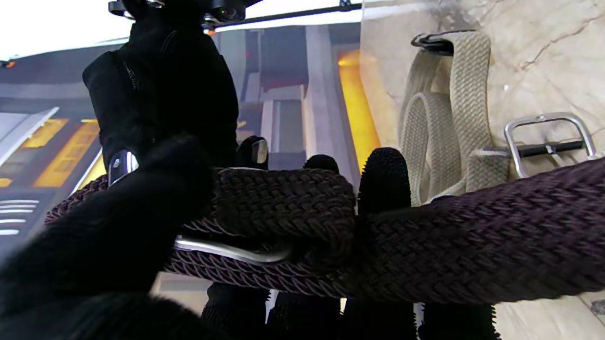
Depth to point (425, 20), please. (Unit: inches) 15.9 inches
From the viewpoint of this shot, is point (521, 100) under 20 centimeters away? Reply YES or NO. NO
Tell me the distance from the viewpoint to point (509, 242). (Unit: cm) 6.8 centimeters
